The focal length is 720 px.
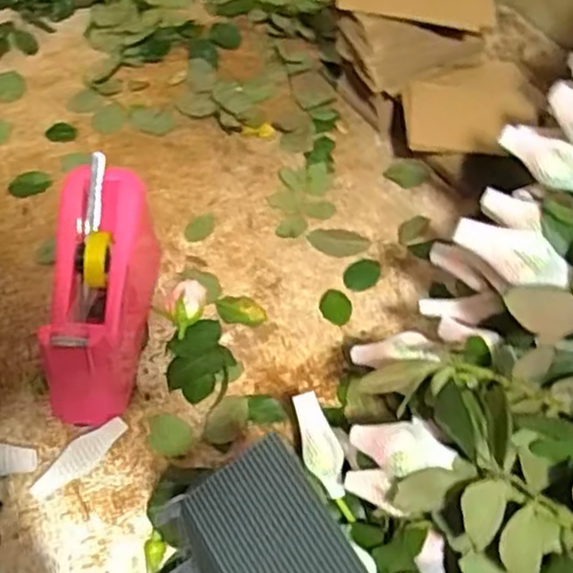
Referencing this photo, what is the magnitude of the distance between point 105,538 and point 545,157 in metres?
0.43

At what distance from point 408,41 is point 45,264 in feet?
1.38

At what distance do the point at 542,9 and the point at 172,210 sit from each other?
61.0cm

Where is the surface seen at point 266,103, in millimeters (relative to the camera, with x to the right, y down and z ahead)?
(-22, -207, 831)

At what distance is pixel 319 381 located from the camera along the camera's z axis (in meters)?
0.65

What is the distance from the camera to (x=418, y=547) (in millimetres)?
496

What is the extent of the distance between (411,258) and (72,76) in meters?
0.44

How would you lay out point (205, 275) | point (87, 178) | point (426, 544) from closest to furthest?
point (426, 544), point (87, 178), point (205, 275)

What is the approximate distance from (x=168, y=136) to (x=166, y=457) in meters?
0.37

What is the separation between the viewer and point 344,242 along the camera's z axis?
73.4cm

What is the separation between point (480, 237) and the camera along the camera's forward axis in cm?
48.3

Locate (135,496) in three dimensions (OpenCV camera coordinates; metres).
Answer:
(-0.122, 0.170, 0.575)

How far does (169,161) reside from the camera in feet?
2.56

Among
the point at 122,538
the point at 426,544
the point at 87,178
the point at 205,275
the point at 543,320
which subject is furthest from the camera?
the point at 205,275

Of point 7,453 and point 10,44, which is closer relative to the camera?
point 7,453

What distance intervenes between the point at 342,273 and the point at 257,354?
0.12m

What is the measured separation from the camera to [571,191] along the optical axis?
513 mm

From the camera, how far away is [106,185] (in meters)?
0.63

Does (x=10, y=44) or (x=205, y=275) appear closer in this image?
(x=205, y=275)

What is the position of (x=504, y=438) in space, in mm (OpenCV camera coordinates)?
(135, 95, 443)

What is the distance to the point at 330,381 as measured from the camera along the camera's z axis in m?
0.65

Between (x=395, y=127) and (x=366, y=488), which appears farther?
(x=395, y=127)

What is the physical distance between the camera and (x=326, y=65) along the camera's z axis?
87.1 cm
